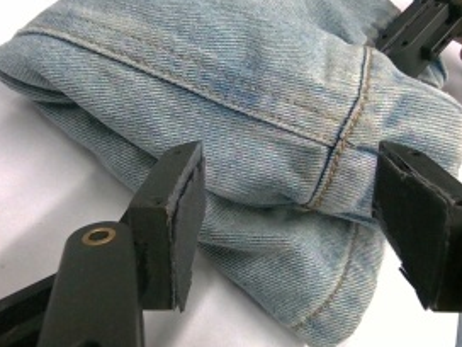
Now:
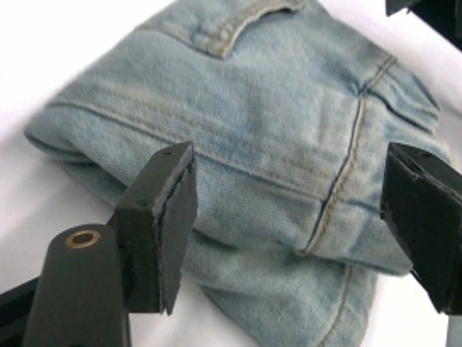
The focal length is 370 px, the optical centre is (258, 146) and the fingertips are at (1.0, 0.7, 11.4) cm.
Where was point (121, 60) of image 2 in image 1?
out of view
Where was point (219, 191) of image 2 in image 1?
[213, 134]
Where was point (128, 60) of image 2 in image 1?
out of view
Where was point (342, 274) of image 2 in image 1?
[347, 231]
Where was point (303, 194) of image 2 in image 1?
[307, 139]
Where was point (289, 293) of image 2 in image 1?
[290, 248]
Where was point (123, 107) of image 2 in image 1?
[102, 36]
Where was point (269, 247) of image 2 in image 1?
[268, 199]
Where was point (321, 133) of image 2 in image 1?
[328, 73]
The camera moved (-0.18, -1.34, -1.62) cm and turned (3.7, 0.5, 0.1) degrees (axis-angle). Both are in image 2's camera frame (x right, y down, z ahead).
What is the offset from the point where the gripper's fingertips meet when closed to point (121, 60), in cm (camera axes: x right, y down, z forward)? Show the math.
Same point in image 1: out of view, so can't triangulate
Estimated depth: about 15.2 cm
Right of the camera = (x - centre x) * depth / focal length = (121 - 258) * 15.2 / 370 = -5.6 cm
Down from the camera = (y - centre y) * depth / focal length = (60 - 146) * 15.2 / 370 = -3.5 cm
From the fingertips = (right, down, depth) - fingertips = (-5.6, -3.5, 15.2) - (1.0, 0.7, 11.4) = (-6.6, -4.2, 3.8) cm
Between the fingers? no
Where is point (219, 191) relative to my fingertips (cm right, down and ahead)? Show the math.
Same point in image 1: (213, 134)
Lens distortion: small
Corrected for the turn = (213, 134) rotated by (-3.7, -0.5, -0.1) degrees = (210, 158)
Parallax in y = 158 - 191 = -33 px
Pixels from centre = 158 - 146 = 12 px
Depth = (focal length * move down - pixels from centre * move ahead) / parallax = (370 * (-1.34) - 12 * (-1.62)) / (-33) = (-495.8 - (-19.44)) / (-33) = -476.36 / (-33) = 14.4 cm
Right of the camera = (x - centre x) * depth / focal length = (219 - 258) * 14.4 / 370 = -1.5 cm
Down from the camera = (y - centre y) * depth / focal length = (191 - 146) * 14.4 / 370 = 1.8 cm
From the fingertips = (right, down, depth) - fingertips = (-1.5, 1.8, 14.4) - (1.0, 0.7, 11.4) = (-2.5, 1.1, 3.0) cm
Between the fingers? no
